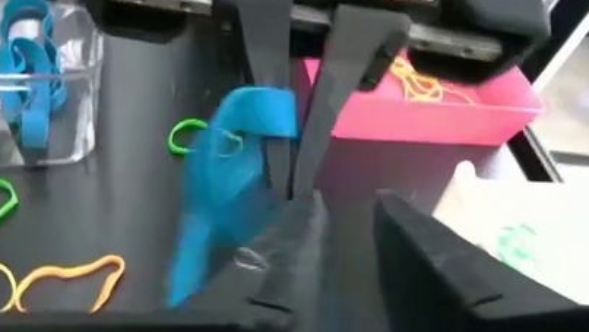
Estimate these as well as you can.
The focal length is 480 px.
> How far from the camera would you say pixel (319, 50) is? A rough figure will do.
8 in.
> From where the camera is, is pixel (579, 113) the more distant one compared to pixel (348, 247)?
Yes.
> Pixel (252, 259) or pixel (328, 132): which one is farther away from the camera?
Pixel (328, 132).
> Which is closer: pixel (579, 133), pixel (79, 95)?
Pixel (79, 95).
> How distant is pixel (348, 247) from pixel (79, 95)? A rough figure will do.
11 in.
